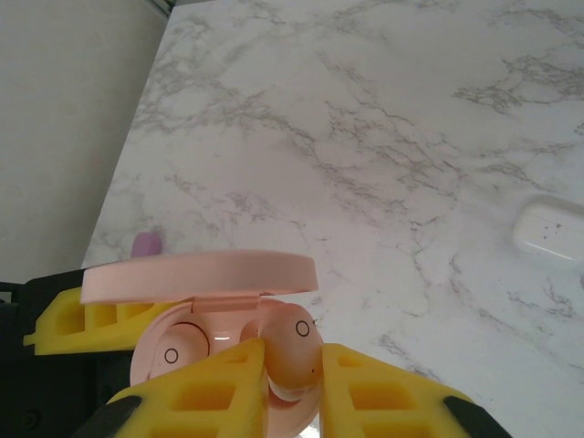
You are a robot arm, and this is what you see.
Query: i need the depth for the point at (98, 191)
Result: The distance between the lens and the point at (98, 191) is 27.9 in.
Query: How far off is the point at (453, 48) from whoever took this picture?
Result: The point at (453, 48) sits 15.7 in from the camera.
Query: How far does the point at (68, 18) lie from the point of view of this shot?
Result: Seen from the camera, the point at (68, 18) lies at a depth of 23.8 in.
